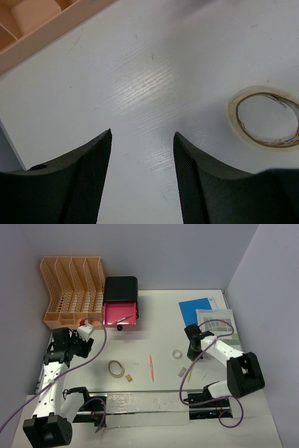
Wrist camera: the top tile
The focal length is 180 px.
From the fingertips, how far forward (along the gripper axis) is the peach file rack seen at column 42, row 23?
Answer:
Approx. 19.2 centimeters.
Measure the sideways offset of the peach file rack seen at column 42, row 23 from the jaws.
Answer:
From here, 15.5 centimeters left.
